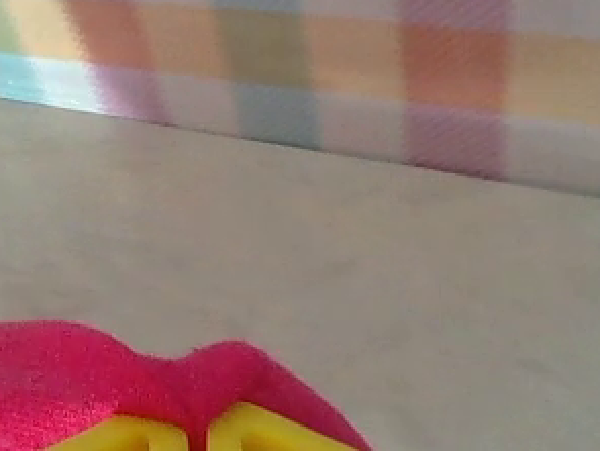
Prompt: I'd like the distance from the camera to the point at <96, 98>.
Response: The point at <96, 98> sits about 89.2 centimetres away.

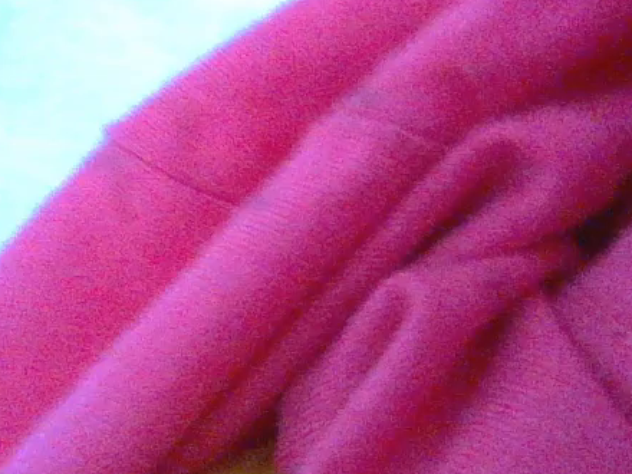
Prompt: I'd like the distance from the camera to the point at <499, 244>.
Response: The point at <499, 244> sits about 7.4 centimetres away.

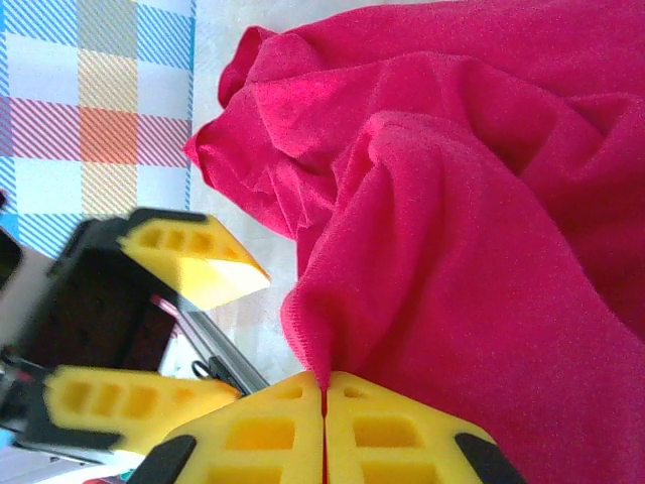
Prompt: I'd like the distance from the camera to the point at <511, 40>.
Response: The point at <511, 40> sits about 18.1 centimetres away.

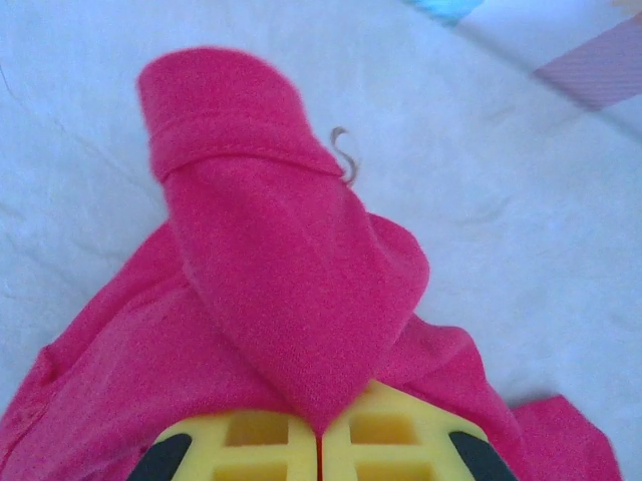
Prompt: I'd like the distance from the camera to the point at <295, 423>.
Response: The point at <295, 423> sits about 6.7 centimetres away.

